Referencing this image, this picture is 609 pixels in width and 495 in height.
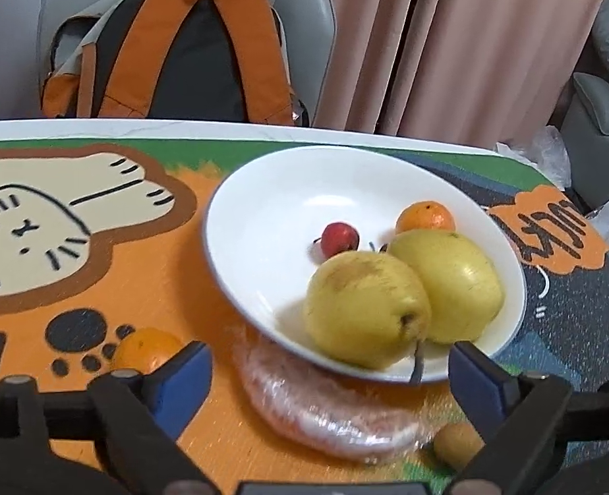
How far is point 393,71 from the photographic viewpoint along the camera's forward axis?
1644mm

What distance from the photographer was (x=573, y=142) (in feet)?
5.962

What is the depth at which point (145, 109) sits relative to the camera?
595 millimetres

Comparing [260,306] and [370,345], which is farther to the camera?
[260,306]

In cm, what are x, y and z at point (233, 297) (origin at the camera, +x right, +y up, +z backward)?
(-3.6, -2.5, -24.6)

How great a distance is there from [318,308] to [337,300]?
0.013 m

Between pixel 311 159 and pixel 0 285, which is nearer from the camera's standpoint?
pixel 0 285

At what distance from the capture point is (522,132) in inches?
77.50

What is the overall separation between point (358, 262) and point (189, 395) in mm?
135

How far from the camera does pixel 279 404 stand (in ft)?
0.748

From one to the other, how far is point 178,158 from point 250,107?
269 millimetres

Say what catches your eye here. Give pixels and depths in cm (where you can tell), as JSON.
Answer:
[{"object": "orange backpack", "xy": [178, 58], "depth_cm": 62.3}, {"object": "white plate", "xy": [272, 217], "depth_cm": 33.7}, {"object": "small brown fruit", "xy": [457, 443], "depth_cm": 22.8}, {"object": "small red fruit", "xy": [340, 240]}, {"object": "plastic-wrapped fruit", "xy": [337, 407], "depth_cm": 23.4}]

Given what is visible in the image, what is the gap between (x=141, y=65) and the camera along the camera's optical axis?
0.603 m

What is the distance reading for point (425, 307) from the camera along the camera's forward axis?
0.221 meters

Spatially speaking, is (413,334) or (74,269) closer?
(413,334)

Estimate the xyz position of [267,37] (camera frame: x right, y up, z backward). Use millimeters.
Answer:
(-55, 297, -654)

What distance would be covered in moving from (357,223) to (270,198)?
0.069m

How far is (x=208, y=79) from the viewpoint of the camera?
0.630m
